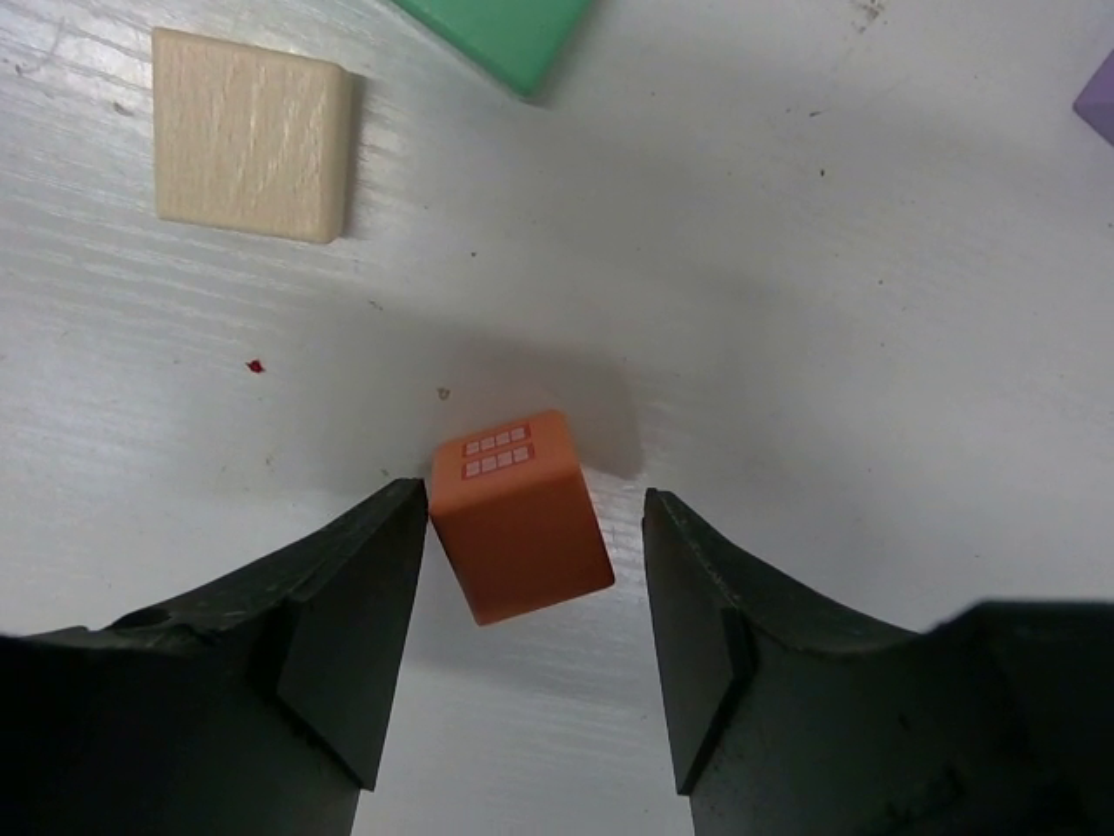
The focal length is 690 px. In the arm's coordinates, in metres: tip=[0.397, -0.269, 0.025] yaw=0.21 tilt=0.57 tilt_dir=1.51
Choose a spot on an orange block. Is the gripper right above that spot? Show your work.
Orange block: pixel (512, 514)
Spot straight below the gripper: (529, 500)
Error right in the picture ≈ -0.005 m
Error up in the picture ≈ 0.005 m, ignoring height (the point only appears below the landing spot because of the viewpoint)
Picture right, in the arm's axes = (cos(yaw), sin(yaw)) = (cos(0.21), sin(0.21)) = (0.978, 0.208)
Picture up, in the arm's axes = (-sin(yaw), cos(yaw)) = (-0.208, 0.978)
Move = error right × picture right + error up × picture up = -0.005 × (0.978, 0.208) + 0.005 × (-0.208, 0.978) = (-0.006, 0.004) m
New position = tip + move = (0.397, -0.269) + (-0.006, 0.004) = (0.391, -0.265) m
Length of the move = √((-0.006)² + 0.004²) = 0.007 m
Lined up (within 0.02 m)? 0.007 < 0.02, so yes
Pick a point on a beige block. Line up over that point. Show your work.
Beige block: pixel (249, 117)
Spot straight below the gripper: (529, 500)
Error right in the picture ≈ -0.046 m
Error up in the picture ≈ 0.075 m
Picture right, in the arm's axes = (cos(yaw), sin(yaw)) = (cos(0.21), sin(0.21)) = (0.978, 0.208)
Picture up, in the arm's axes = (-sin(yaw), cos(yaw)) = (-0.208, 0.978)
Move = error right × picture right + error up × picture up = -0.046 × (0.978, 0.208) + 0.075 × (-0.208, 0.978) = (-0.061, 0.064) m
New position = tip + move = (0.397, -0.269) + (-0.061, 0.064) = (0.336, -0.205) m
Length of the move = √((-0.061)² + 0.064²) = 0.088 m
Already lined up (within 0.02 m)? 0.088 ≥ 0.02, so no
